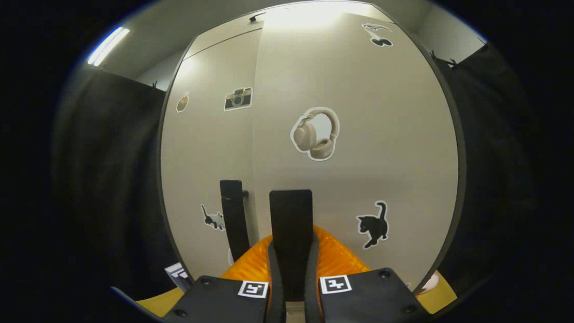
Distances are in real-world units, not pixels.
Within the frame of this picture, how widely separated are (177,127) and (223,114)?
4.69 inches

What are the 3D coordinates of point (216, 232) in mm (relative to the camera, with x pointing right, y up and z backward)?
(-118, -134, -236)

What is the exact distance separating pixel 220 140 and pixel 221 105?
6.8cm

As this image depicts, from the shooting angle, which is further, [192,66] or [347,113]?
[192,66]

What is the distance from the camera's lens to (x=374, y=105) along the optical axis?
14.8 cm

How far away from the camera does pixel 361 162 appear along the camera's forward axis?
15.0 cm

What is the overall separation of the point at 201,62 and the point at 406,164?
1.410ft

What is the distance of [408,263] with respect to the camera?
0.124m

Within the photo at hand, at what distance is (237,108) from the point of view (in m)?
0.232

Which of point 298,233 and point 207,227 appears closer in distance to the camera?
point 298,233

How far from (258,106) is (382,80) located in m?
0.151

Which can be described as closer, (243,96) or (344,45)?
(344,45)

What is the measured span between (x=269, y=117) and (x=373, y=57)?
0.522ft

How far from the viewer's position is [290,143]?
172 mm

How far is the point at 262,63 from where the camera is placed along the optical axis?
0.192 m

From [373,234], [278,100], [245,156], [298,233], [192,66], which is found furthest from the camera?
[192,66]

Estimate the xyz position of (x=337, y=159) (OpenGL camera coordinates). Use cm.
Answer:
(5.0, 0.2, -15.7)

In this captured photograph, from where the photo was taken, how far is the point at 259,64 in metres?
0.195

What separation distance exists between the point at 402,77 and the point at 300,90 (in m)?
0.127

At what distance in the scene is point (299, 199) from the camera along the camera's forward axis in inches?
4.57

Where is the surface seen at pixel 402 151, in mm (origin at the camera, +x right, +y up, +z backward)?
(116, 13, -139)

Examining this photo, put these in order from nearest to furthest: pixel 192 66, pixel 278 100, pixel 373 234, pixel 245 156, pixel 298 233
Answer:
pixel 298 233 < pixel 373 234 < pixel 278 100 < pixel 245 156 < pixel 192 66

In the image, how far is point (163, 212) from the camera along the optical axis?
0.277m
